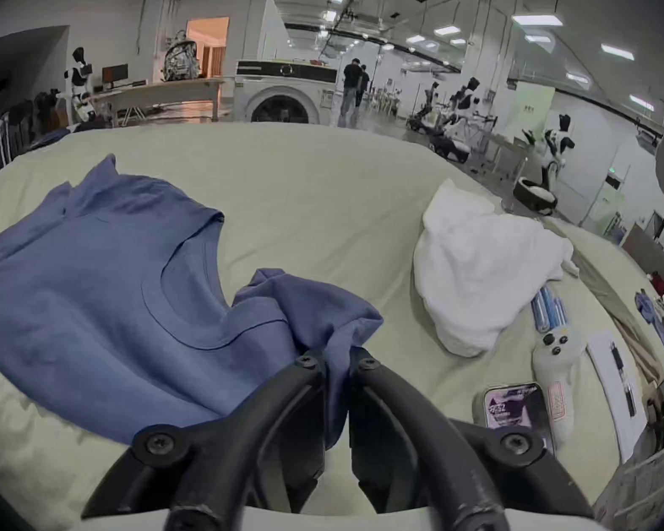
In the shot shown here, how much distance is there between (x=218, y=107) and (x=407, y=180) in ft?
4.323

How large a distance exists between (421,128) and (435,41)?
333.1 centimetres

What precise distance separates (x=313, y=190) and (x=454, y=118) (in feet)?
14.170

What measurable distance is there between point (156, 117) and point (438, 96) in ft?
21.980

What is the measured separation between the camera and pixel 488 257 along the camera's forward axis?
0.908 feet

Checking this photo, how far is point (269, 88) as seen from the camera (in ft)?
3.497

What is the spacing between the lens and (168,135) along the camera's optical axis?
21.40 inches

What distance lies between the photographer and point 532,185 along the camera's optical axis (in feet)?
8.662

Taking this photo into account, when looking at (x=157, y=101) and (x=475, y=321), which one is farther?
(x=157, y=101)

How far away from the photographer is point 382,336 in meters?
0.204

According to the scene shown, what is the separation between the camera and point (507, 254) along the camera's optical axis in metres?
0.289

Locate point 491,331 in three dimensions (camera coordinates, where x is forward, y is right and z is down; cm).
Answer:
(19.0, 15.0, 6.6)

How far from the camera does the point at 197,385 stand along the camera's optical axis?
0.406ft

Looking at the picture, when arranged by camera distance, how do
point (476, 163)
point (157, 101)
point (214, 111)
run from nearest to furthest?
point (157, 101) < point (214, 111) < point (476, 163)

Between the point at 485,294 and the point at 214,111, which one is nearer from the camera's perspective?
the point at 485,294

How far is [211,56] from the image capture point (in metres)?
3.972

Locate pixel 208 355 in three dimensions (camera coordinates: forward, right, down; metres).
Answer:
(0.139, -0.081, 0.061)

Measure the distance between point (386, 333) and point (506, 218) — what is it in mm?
364

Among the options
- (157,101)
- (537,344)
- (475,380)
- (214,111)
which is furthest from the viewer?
(214,111)

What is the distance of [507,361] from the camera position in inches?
7.55

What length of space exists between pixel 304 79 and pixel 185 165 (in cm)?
107.6

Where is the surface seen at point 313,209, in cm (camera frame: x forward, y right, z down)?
(33.5, -2.7, -7.9)

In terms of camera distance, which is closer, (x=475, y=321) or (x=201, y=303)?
(x=201, y=303)
